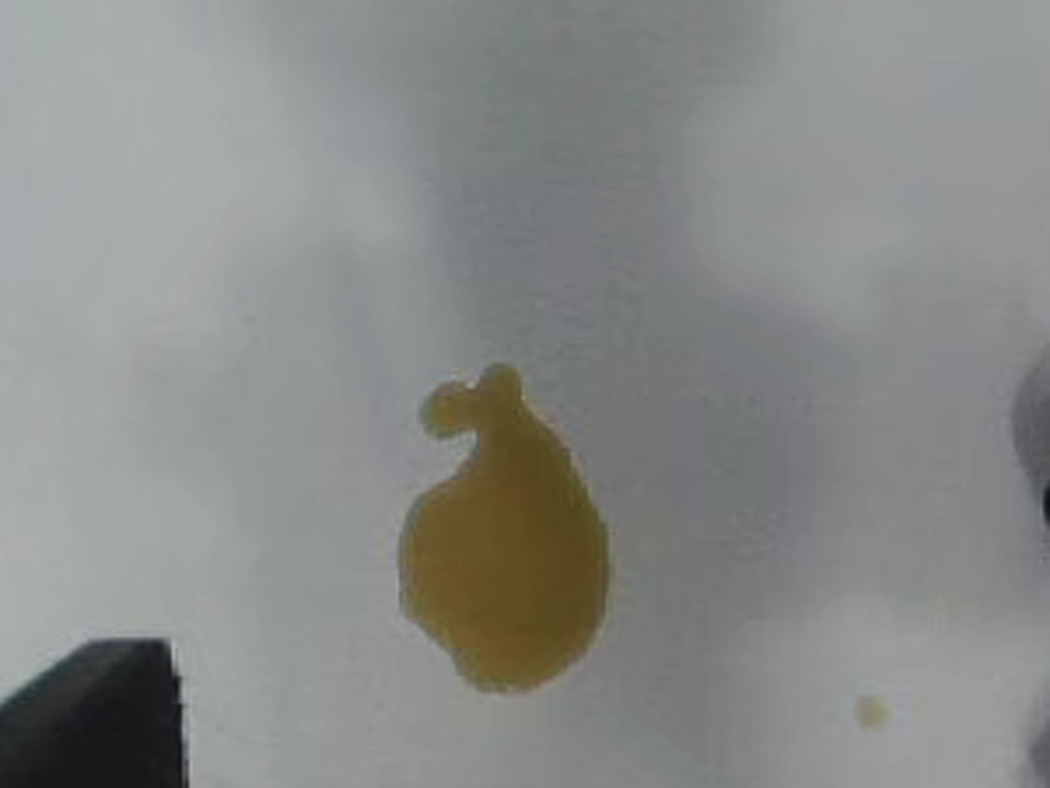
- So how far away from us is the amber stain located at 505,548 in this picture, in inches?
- about 12.9 in
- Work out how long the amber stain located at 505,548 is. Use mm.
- about 58 mm
